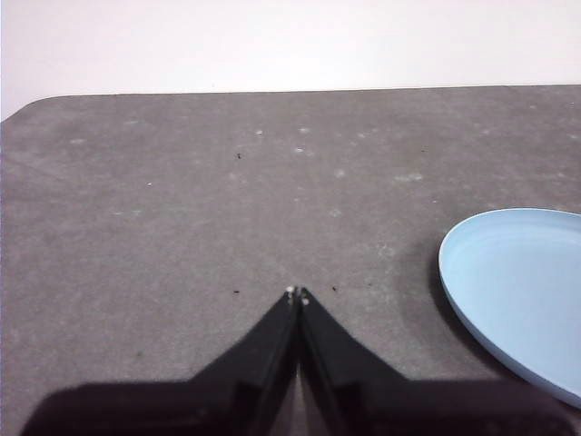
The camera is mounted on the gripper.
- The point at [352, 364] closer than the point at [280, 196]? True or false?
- true
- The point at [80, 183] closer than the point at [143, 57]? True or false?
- true
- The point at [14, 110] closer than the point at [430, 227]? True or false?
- false
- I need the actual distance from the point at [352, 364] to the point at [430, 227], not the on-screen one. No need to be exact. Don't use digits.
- thirty-three centimetres
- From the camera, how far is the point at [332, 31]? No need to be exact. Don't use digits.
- seventy-two centimetres
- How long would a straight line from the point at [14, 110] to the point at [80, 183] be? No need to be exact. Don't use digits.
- forty-one centimetres
